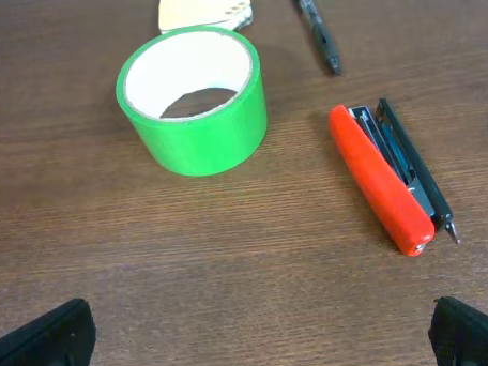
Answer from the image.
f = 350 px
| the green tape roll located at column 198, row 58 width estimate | 8.0 cm |
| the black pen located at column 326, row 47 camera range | 27.5 cm |
